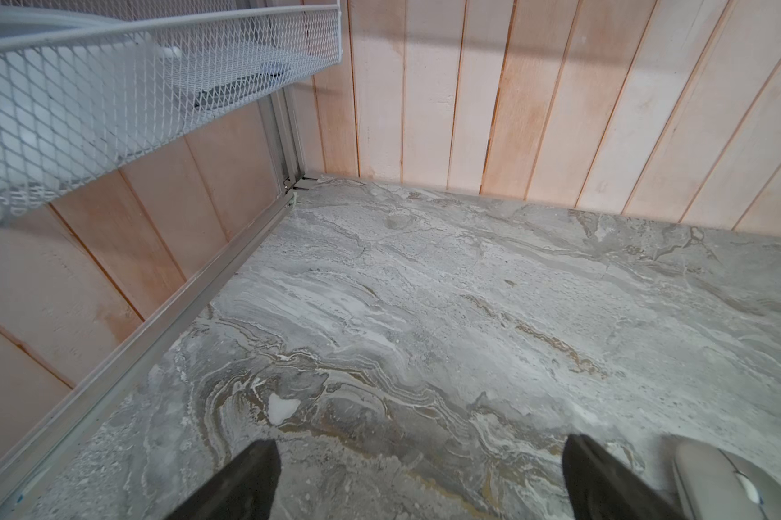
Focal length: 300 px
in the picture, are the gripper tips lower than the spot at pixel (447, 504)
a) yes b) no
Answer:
b
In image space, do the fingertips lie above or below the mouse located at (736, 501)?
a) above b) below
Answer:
a
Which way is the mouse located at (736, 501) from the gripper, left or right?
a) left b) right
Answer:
b
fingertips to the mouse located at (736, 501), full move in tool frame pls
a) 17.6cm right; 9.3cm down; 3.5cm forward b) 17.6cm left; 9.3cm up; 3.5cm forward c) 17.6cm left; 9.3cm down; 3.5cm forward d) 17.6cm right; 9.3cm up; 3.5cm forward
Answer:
a
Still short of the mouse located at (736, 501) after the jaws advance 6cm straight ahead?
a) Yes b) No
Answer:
b
